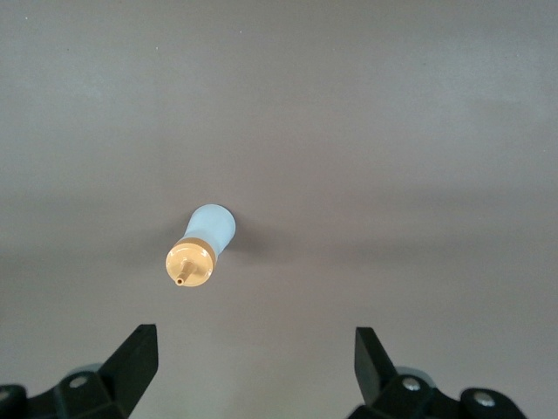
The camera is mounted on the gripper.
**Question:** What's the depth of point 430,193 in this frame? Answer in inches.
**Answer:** About 20.4 inches.

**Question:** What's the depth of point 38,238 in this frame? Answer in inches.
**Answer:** About 20.8 inches.

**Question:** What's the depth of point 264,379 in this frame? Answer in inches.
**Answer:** About 23.5 inches.

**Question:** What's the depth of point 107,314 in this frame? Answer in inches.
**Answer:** About 22.1 inches.

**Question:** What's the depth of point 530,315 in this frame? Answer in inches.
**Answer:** About 22.6 inches.

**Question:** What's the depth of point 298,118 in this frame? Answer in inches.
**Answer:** About 19.2 inches.

